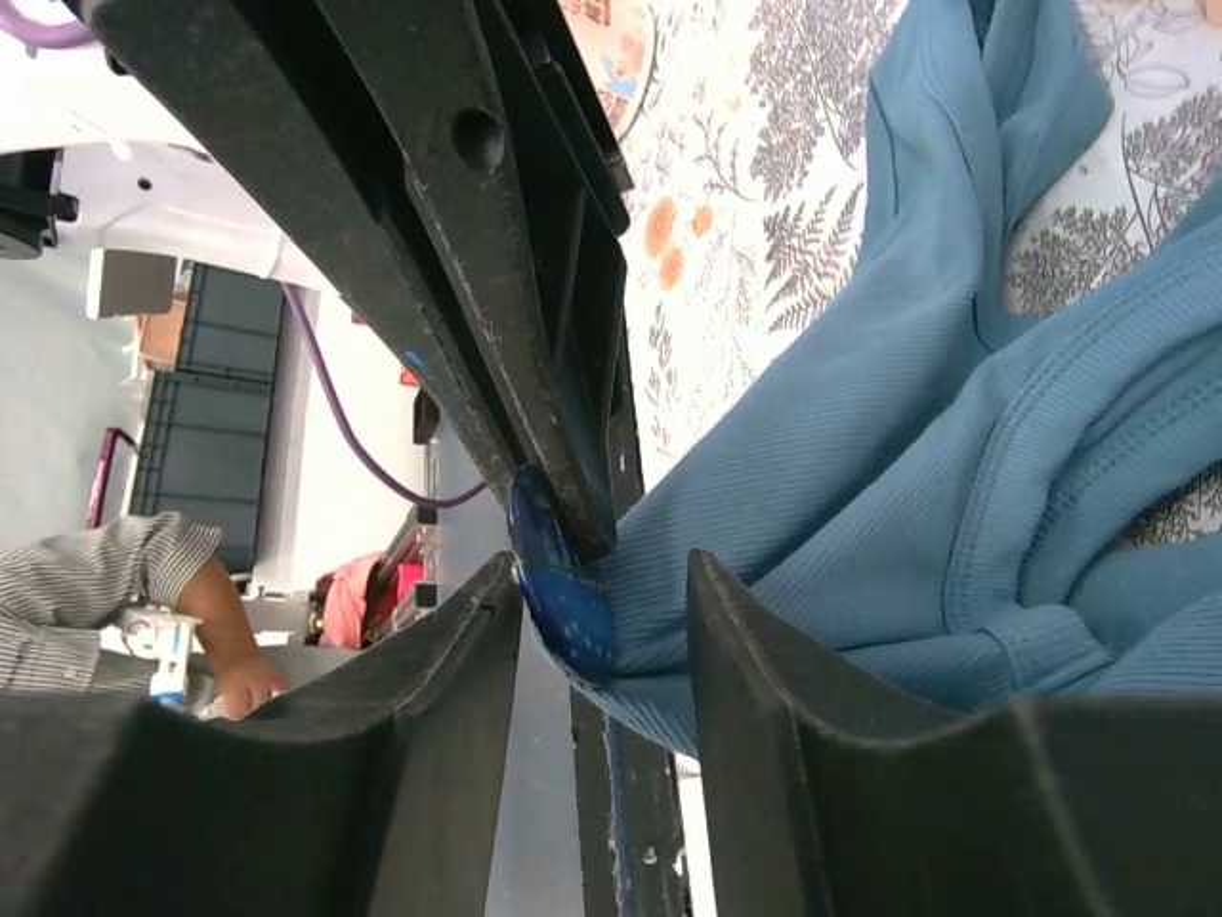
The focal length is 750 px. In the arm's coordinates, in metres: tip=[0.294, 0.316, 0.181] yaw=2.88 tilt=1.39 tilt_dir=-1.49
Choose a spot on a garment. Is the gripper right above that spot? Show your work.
Garment: at (961, 449)
Going straight down, the gripper lands at: (604, 563)
Offset right in the image ≈ -0.001 m
Offset up in the image ≈ 0.044 m
Image right, in the arm's axes = (cos(yaw), sin(yaw)) = (cos(2.88), sin(2.88)) = (-0.966, 0.259)
Image up, in the arm's axes = (-sin(yaw), cos(yaw)) = (-0.259, -0.966)
Move = offset right * image right + offset up * image up = -0.001 * (-0.966, 0.259) + 0.044 * (-0.259, -0.966) = (-0.010, -0.043) m
Target = tip + move = (0.294, 0.316) + (-0.010, -0.043) = (0.284, 0.273) m
Distance to move = sqrt((-0.010)^2 + (-0.043)^2) = 0.044 m
Lined up (within 0.02 m)? 0.044 >= 0.02, so no
